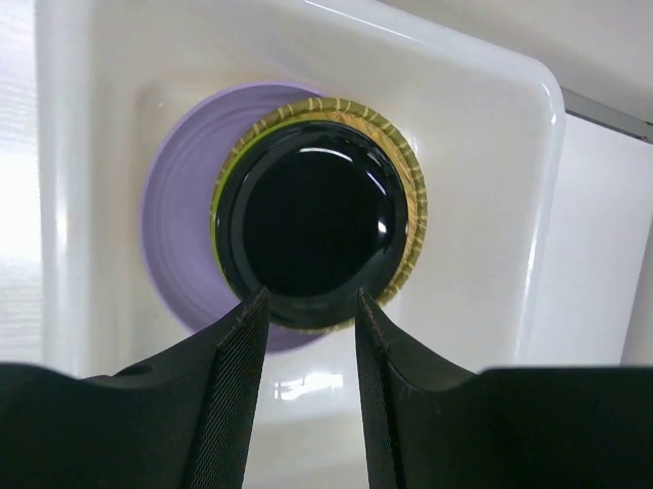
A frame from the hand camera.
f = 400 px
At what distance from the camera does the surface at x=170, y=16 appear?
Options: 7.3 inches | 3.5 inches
7.3 inches
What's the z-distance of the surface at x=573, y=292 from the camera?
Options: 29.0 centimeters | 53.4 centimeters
53.4 centimeters
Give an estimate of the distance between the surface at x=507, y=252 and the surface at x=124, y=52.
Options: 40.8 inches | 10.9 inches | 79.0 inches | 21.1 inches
10.9 inches
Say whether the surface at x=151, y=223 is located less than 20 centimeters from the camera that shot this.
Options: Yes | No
No
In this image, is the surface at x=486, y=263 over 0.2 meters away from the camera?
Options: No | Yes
Yes
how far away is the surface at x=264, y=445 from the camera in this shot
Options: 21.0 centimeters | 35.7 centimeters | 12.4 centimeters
35.7 centimeters
